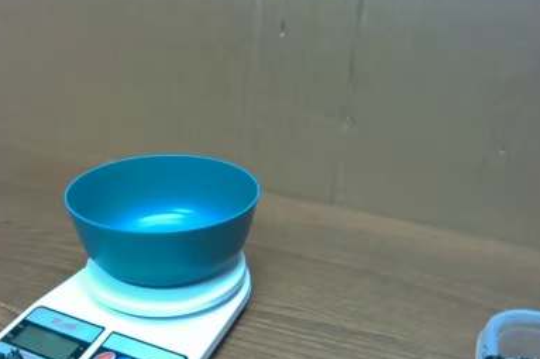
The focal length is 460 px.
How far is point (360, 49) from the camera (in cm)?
56.7
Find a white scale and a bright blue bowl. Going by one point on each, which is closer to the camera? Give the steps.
White scale: at (117, 339), depth ≈ 34.2 cm
Bright blue bowl: at (161, 206), depth ≈ 47.8 cm
Compare the depths: 34.2 < 47.8
Answer: white scale
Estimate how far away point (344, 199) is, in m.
0.642
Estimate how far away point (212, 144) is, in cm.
69.8
